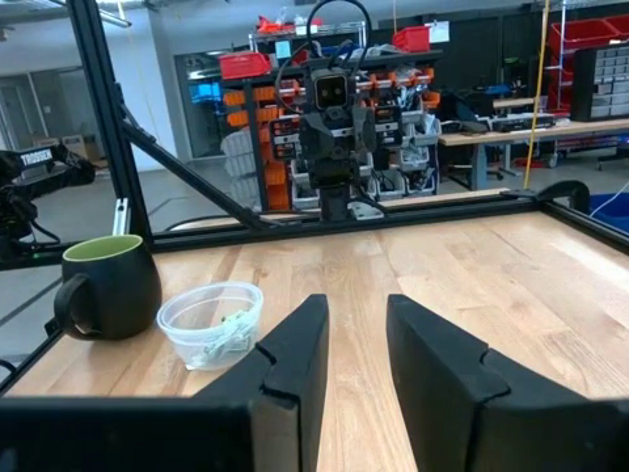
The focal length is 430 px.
Could you estimate how far the point at (x=243, y=180) is from the camera (meters)? Round it. Answer: ~2.7 metres.
How far is the point at (x=142, y=62) away from the dark green mug at pixel (x=109, y=282) (meters)? Round it. Answer: ~5.2 metres.
Estimate the camera's range to the point at (x=194, y=96). Report lengths in meters. Round it. Answer: ~5.0 metres.
Give me the depth of the point at (x=19, y=287). Report lengths in meters. Round it. Answer: ~3.0 metres.
